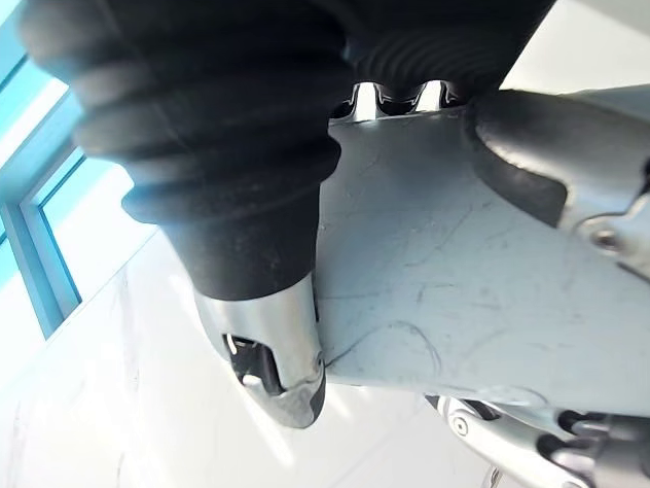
- the spot at pixel x=486, y=213 or the spot at pixel x=241, y=118 farther away: The spot at pixel x=486, y=213.
- the spot at pixel x=147, y=342-the spot at pixel x=602, y=237 closer to camera: The spot at pixel x=602, y=237.
- the spot at pixel x=147, y=342 distance from the spot at pixel x=594, y=288: 80 centimetres.
- Euclidean distance the spot at pixel x=486, y=213 to the spot at pixel x=241, y=118: 7 centimetres.
- spatial distance the spot at pixel x=275, y=299 to the spot at pixel x=476, y=239: 6 centimetres.
- the spot at pixel x=275, y=299 z distance from camera: 7 centimetres.
